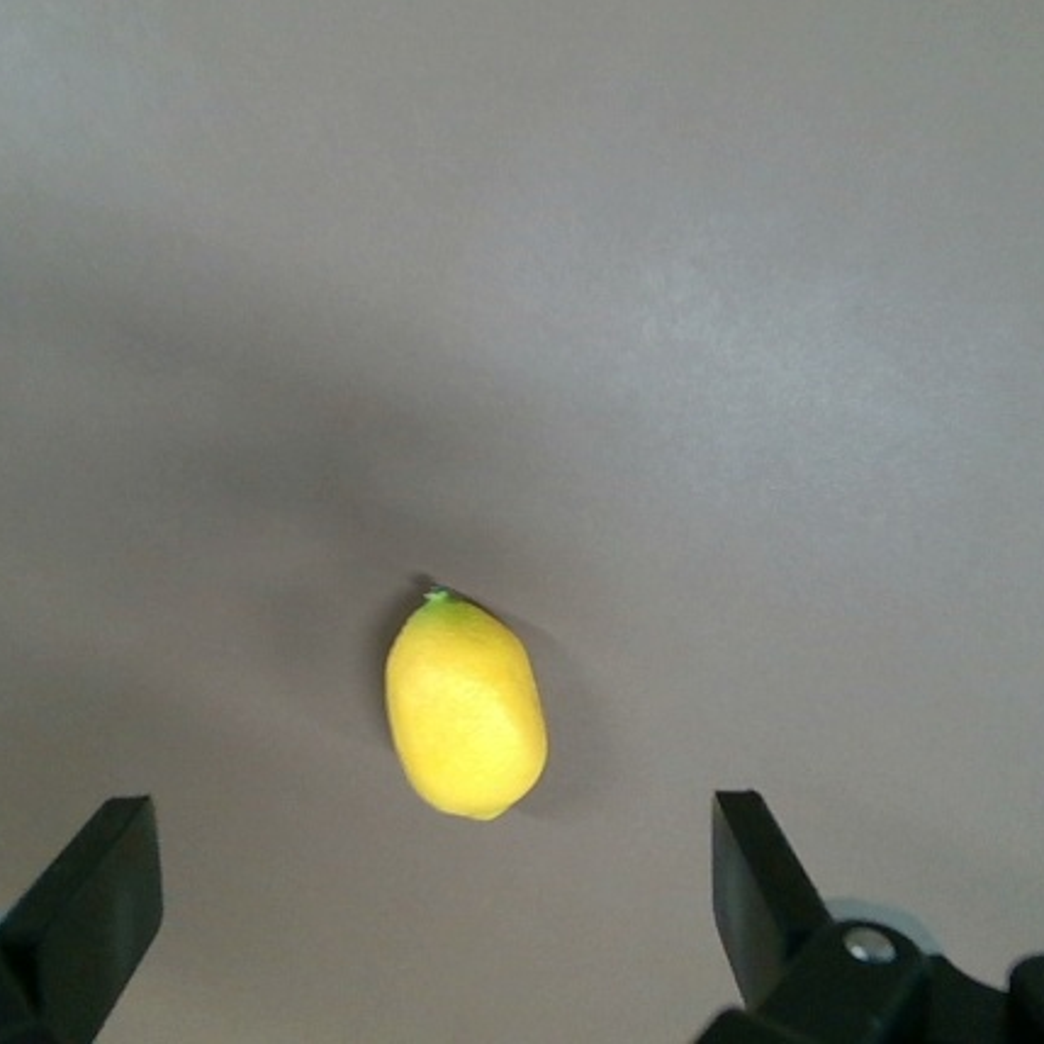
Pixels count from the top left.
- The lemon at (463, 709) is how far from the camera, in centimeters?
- 35.6 cm
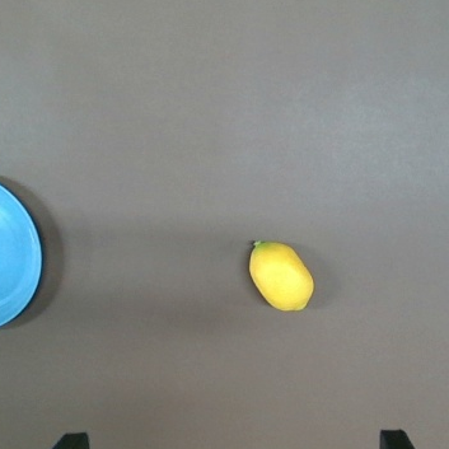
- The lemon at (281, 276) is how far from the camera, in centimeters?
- 54.6 cm
